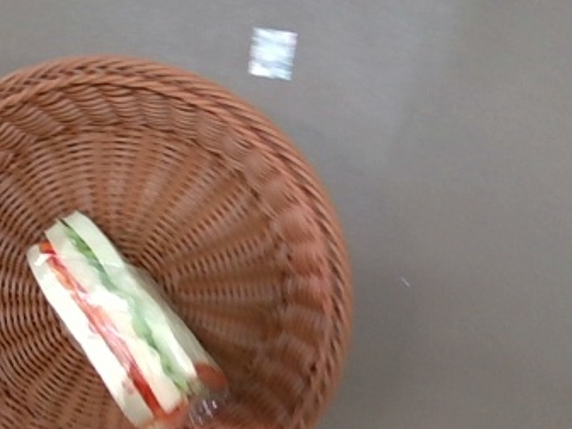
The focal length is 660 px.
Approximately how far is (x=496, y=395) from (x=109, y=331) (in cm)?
28.0

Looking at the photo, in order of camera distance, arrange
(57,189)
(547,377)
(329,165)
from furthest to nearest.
(547,377)
(329,165)
(57,189)

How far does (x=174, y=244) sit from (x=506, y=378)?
25.1 cm

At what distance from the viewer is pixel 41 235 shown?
0.42m

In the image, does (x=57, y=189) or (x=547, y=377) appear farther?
(x=547, y=377)

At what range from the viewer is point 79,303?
372mm

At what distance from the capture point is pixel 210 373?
14.02 inches

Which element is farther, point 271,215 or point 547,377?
point 547,377

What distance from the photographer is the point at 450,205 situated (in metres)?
0.46

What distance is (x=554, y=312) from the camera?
47.2 cm

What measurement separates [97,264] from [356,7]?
0.756ft

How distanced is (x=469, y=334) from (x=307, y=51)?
0.22 m

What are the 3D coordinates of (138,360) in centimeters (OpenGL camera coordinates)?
(-7.8, -7.8, -34.1)

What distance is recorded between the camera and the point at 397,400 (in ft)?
1.54

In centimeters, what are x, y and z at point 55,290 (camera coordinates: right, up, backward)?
(-13.9, -4.6, -38.3)

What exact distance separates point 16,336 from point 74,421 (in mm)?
73

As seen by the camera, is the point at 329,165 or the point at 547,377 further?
the point at 547,377

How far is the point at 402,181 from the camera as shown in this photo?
453mm

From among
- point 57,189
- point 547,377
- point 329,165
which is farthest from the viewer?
point 547,377

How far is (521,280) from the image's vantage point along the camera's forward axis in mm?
468

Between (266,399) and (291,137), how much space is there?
0.569 ft

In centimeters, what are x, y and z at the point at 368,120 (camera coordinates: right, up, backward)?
(5.3, 6.1, -44.6)

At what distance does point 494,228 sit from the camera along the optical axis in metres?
0.46
